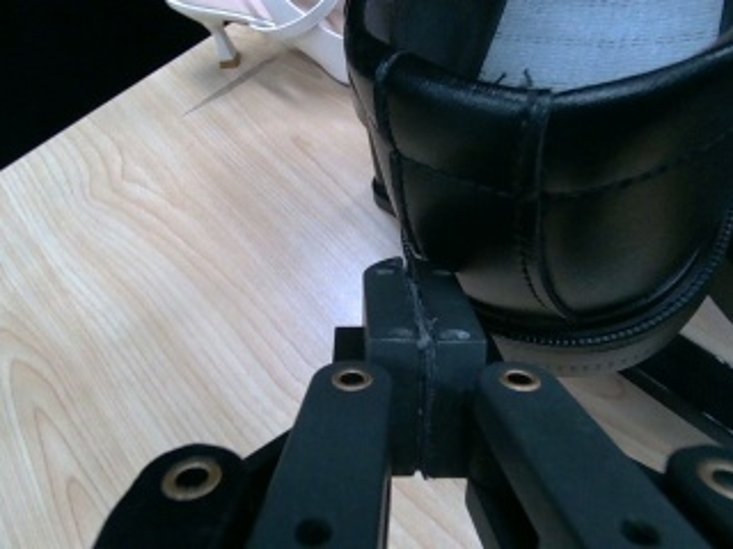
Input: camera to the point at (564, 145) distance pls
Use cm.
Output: 6.9
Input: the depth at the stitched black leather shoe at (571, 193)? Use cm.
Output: 7.5
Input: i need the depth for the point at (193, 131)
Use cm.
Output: 37.2
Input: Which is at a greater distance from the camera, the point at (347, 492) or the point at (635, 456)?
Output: point at (635, 456)
